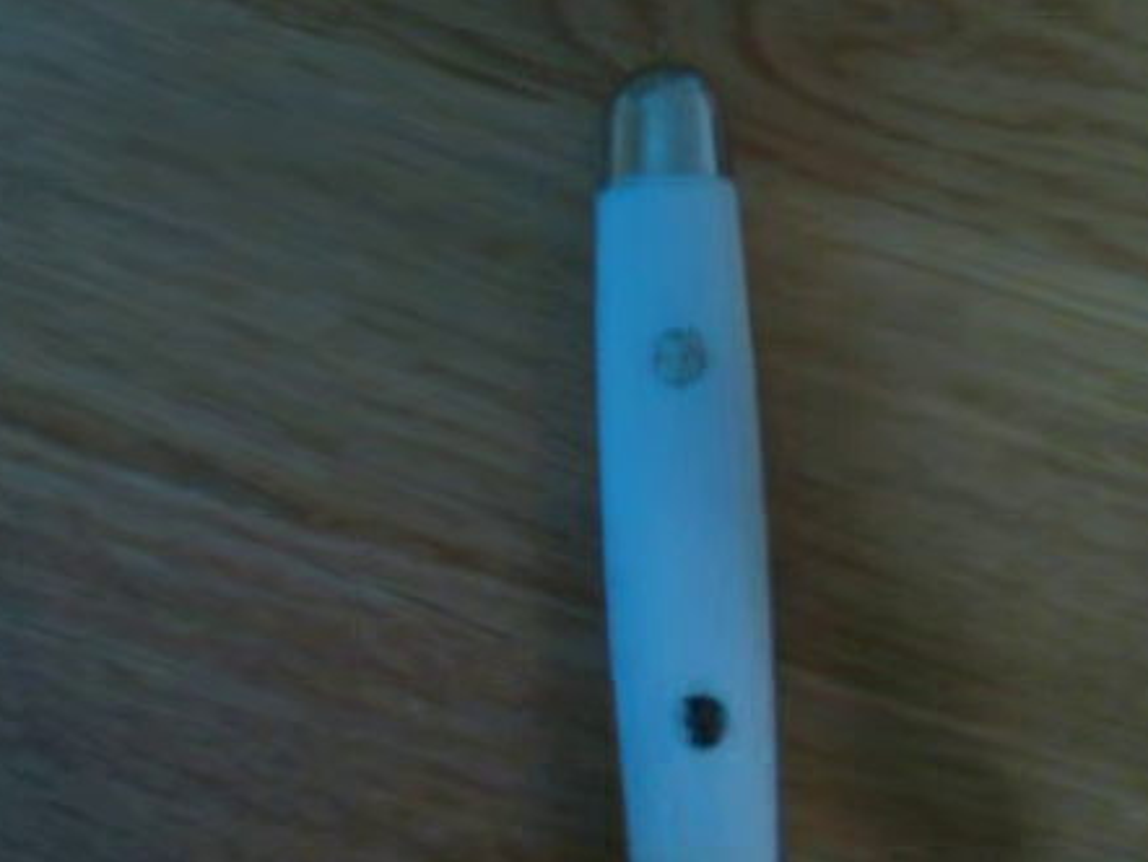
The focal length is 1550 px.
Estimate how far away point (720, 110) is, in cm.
17.5
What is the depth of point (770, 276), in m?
0.175
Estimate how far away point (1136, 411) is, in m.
0.170
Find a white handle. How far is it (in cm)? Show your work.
Location: (686, 567)
Opposite edges: (606, 558), (764, 549)
Apparent span = sqrt((764 - 606)**2 + (558 - 549)**2) = 158 px
True span ~ 1.5 cm
Depth = focal length * true span / apparent span = 1550 * 1.5 / 158 = 14.7 cm
